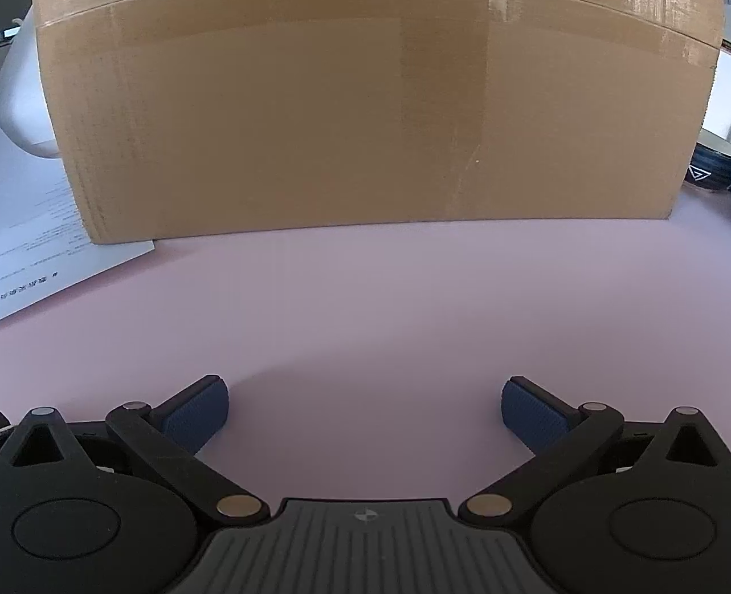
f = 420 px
> What depth does the camera see the large brown cardboard box at column 371, row 88 at? Tell me briefly.
Somewhere near 0.188 m.
> What's the depth of the point at column 593, row 4 in this frame? Answer in a sentence.
That's 0.161 m.
> Do you think the point at column 31, row 422 or the pink table at column 376, row 299 is closer to the camera? Tell me briefly.
Should be the point at column 31, row 422.
> Estimate, in the real 3D scene, the distance from the large brown cardboard box at column 371, row 88 to the pink table at column 376, row 299. Tell me briefly.
Somewhere around 0.101 m.
